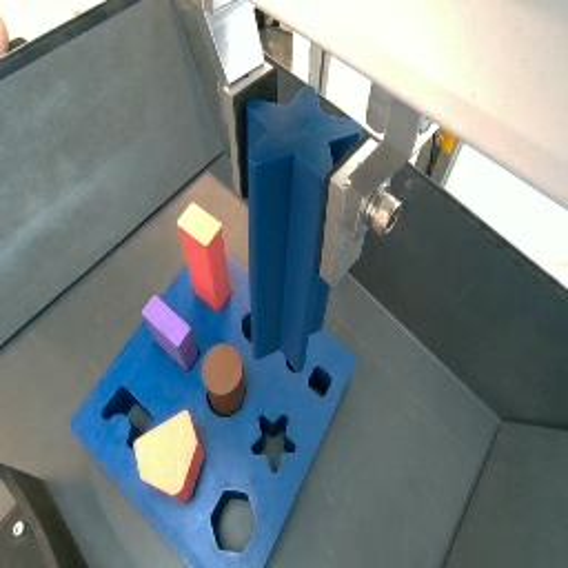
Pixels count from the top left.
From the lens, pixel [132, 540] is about 36.6 centimetres away.
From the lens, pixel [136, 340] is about 40.4 centimetres away.
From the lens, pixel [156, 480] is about 29.8 centimetres away.
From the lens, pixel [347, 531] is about 37.5 centimetres away.
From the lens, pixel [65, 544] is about 34.1 centimetres away.
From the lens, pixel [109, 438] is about 36.0 centimetres away.
